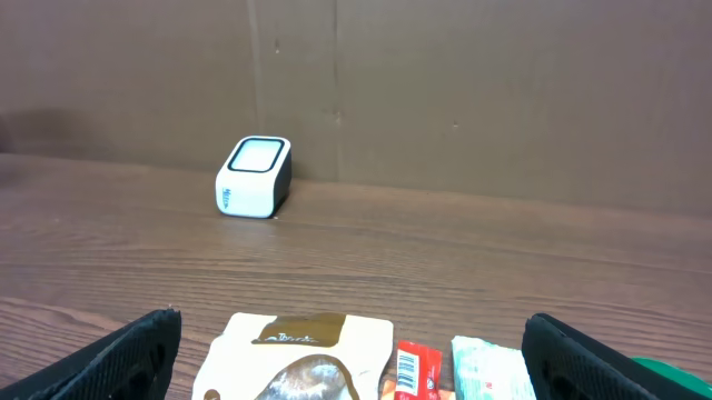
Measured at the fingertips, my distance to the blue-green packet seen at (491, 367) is 22 cm.
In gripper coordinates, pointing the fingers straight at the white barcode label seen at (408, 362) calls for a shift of 4 cm right and 14 cm down.
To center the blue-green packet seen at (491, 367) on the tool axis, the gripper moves 10 cm right and 16 cm down.
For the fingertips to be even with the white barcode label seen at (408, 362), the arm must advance 11 cm.
